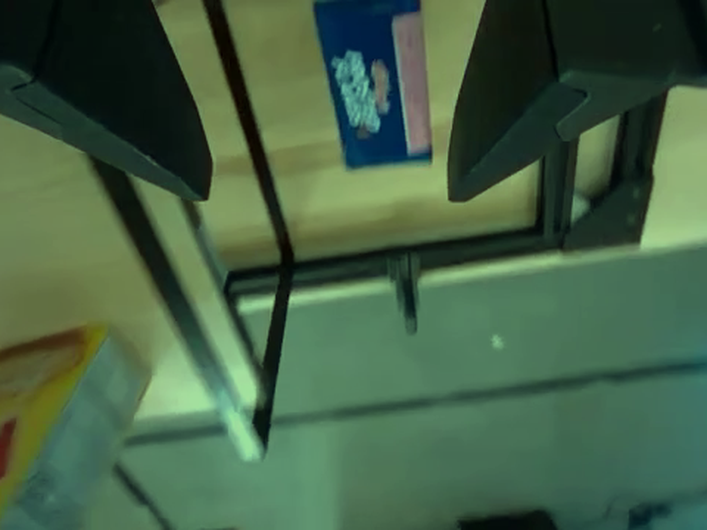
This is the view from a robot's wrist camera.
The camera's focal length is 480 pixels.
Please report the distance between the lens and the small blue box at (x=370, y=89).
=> Looks like 0.20 m.
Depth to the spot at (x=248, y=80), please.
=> The camera is 0.31 m from the spot at (x=248, y=80).
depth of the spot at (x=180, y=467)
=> 2.08 m, roughly.
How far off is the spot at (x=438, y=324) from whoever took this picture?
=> It's 1.60 m away.
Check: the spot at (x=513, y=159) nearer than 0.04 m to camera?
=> no
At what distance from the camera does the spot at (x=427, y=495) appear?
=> Looks like 2.23 m.
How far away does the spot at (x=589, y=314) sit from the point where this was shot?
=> Maybe 1.58 m.
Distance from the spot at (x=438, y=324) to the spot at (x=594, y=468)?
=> Somewhere around 1.20 m.
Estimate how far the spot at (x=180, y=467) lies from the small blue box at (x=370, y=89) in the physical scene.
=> The distance is about 2.24 m.
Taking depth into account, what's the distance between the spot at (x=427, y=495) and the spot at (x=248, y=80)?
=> Somewhere around 2.30 m.
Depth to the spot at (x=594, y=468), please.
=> Roughly 2.12 m.
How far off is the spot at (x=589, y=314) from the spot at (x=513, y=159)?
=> 1.69 m
